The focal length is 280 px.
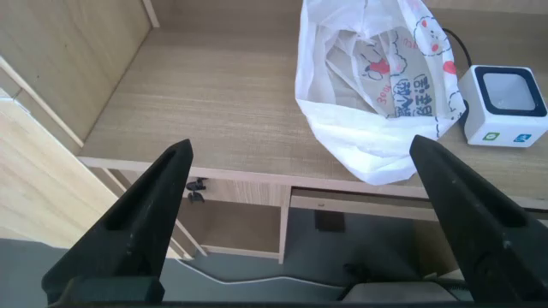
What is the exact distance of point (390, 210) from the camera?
0.512 m

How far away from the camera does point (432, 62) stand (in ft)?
1.474

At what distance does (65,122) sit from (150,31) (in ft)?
0.949

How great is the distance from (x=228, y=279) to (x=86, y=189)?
628 millimetres

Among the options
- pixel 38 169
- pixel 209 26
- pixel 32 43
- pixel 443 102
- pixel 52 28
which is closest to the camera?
pixel 32 43

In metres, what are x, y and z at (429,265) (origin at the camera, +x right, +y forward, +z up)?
(0.528, 0.962, -0.361)

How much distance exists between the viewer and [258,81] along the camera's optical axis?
50.8 cm

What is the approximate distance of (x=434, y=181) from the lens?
11.2cm

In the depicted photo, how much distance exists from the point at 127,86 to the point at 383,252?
38.78 inches

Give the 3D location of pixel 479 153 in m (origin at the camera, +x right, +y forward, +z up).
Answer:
(0.314, 0.432, 0.010)

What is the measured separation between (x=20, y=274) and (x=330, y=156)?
1.231m

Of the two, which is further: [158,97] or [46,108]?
[158,97]

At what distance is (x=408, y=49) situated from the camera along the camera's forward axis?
1.639 ft

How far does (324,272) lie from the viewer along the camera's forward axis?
101.4 centimetres

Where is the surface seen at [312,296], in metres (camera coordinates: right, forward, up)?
(0.134, 0.979, -0.473)

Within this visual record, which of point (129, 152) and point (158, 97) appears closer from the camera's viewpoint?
point (129, 152)

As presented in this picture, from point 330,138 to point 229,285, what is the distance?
2.661ft

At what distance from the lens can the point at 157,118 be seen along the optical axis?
0.455 m

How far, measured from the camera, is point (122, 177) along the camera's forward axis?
52.1 centimetres

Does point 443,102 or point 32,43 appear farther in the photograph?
point 443,102

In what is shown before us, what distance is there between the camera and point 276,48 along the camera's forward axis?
56.2cm

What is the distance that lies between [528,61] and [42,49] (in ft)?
2.693

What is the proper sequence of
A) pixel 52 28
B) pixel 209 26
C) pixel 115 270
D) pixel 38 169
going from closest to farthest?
pixel 115 270
pixel 52 28
pixel 38 169
pixel 209 26
